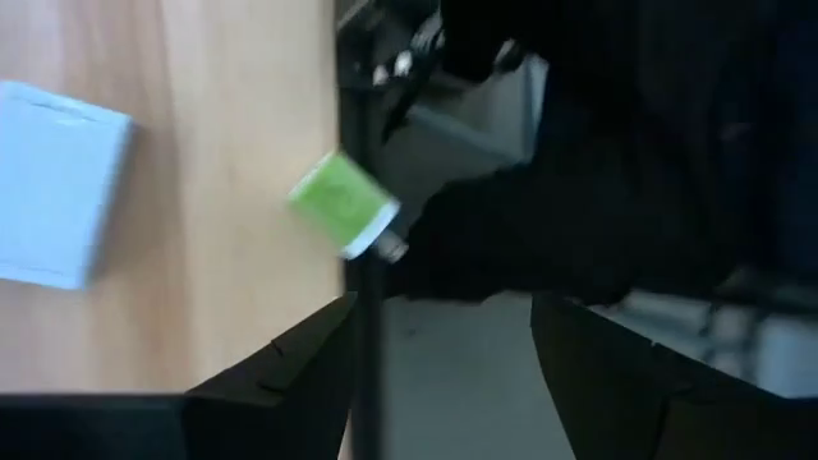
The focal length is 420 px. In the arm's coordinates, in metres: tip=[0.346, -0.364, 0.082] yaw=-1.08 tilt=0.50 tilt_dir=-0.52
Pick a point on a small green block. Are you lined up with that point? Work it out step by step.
Small green block: pixel (339, 202)
Spot straight below the gripper: (356, 260)
Offset right in the picture: about -0.014 m
Offset up in the picture: about 0.025 m
Picture right, in the arm's axes = (cos(yaw), sin(yaw)) = (cos(-1.08), sin(-1.08)) = (0.471, -0.882)
Picture up, in the arm's axes = (-sin(yaw), cos(yaw)) = (0.882, 0.471)
Move = offset right * picture right + offset up * picture up = -0.014 * (0.471, -0.882) + 0.025 * (0.882, 0.471) = (0.015, 0.024) m
New position = tip + move = (0.346, -0.364) + (0.015, 0.024) = (0.361, -0.340) m
Length of the move = sqrt(0.015^2 + 0.024^2) = 0.028 m
Lined up (within 0.02 m)? 0.028 >= 0.02, so no
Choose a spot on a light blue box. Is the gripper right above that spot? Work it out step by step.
Light blue box: pixel (51, 182)
Spot straight below the gripper: (356, 260)
Offset right in the picture: about -0.104 m
Offset up in the picture: about 0.033 m
Picture right, in the arm's axes = (cos(yaw), sin(yaw)) = (cos(-1.08), sin(-1.08)) = (0.471, -0.882)
Picture up, in the arm's axes = (-sin(yaw), cos(yaw)) = (0.882, 0.471)
Move = offset right * picture right + offset up * picture up = -0.104 * (0.471, -0.882) + 0.033 * (0.882, 0.471) = (-0.020, 0.107) m
New position = tip + move = (0.346, -0.364) + (-0.020, 0.107) = (0.326, -0.257) m
Length of the move = sqrt((-0.020)^2 + 0.107^2) = 0.109 m
Lined up (within 0.02 m)? 0.109 >= 0.02, so no
